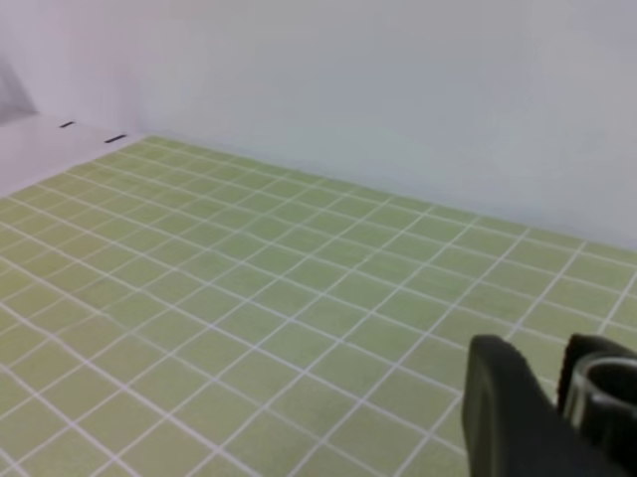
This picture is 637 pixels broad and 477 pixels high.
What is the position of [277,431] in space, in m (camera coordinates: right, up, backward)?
(-0.019, -0.106, -0.363)

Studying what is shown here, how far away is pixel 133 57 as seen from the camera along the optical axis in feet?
2.761

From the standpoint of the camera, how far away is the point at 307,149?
69.7 cm

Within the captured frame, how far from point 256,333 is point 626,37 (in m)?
0.340

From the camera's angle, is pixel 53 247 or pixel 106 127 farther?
pixel 106 127

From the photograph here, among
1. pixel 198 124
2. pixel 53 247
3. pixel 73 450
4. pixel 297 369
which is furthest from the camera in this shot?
pixel 198 124

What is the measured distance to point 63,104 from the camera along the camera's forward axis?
1043 mm

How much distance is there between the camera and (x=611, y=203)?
49.8 cm

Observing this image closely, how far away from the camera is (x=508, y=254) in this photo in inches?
20.04

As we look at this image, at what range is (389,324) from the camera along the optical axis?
442 mm

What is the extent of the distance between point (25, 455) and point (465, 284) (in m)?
0.328

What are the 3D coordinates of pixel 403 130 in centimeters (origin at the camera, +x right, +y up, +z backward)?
(9.4, 12.3, -59.7)

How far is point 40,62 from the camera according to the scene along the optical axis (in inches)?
40.52

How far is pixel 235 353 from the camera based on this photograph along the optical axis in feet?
1.416

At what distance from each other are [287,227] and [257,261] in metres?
0.067

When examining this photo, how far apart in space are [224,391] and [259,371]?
0.028 metres

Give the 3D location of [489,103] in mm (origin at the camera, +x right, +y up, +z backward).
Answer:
(156, 131, -525)

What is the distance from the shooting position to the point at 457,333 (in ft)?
1.396

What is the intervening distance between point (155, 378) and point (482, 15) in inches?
14.91

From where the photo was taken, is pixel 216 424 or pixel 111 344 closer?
pixel 216 424

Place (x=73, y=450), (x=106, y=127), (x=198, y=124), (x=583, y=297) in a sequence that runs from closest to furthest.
(x=73, y=450)
(x=583, y=297)
(x=198, y=124)
(x=106, y=127)

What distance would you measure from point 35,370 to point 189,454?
15.6 centimetres

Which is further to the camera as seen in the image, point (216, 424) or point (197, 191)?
point (197, 191)
